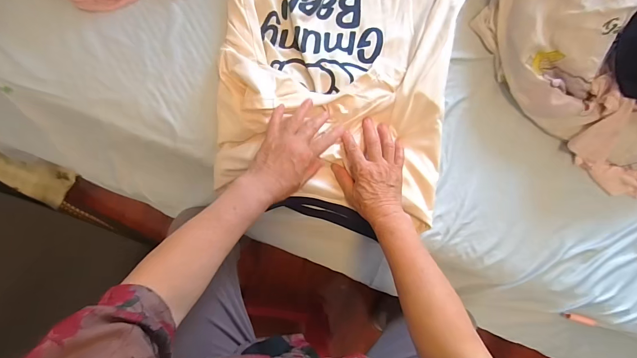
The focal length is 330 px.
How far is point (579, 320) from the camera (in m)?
0.617
